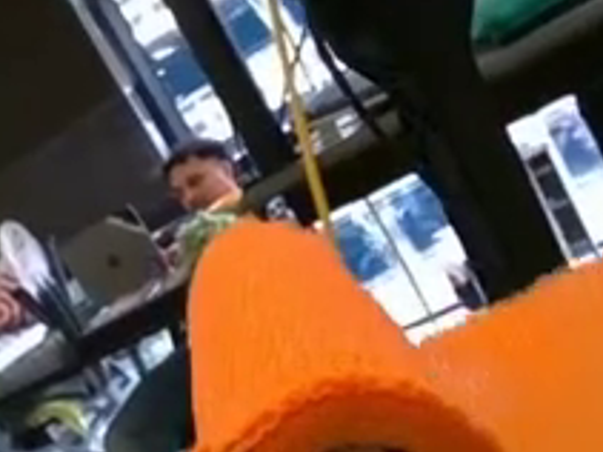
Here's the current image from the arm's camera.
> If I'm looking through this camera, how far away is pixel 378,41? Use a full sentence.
Pixel 378,41 sits 0.50 m from the camera.
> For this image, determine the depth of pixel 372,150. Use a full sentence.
The distance between the camera and pixel 372,150 comes out to 1.00 m.
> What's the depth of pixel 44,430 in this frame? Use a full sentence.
Seen from the camera, pixel 44,430 lies at a depth of 3.55 m.
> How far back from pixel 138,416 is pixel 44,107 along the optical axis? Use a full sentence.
The camera's distance to pixel 44,107 is greater than its distance to pixel 138,416 by 1.11 m.
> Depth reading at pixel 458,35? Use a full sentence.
Pixel 458,35 is at a depth of 0.51 m.
